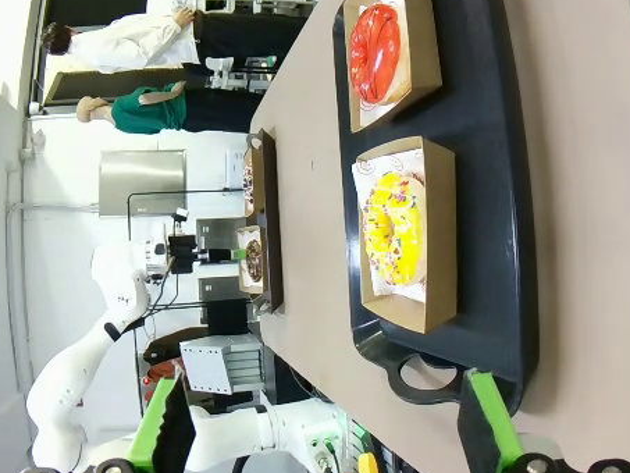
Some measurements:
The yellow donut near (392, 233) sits 0.415 m from the camera.
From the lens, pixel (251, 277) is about 1.095 m away.
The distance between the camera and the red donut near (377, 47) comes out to 0.417 m.
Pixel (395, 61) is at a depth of 0.396 m.
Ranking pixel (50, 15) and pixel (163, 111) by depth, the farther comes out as pixel (50, 15).
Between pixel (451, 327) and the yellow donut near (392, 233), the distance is 0.092 m.
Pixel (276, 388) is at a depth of 1.870 m.
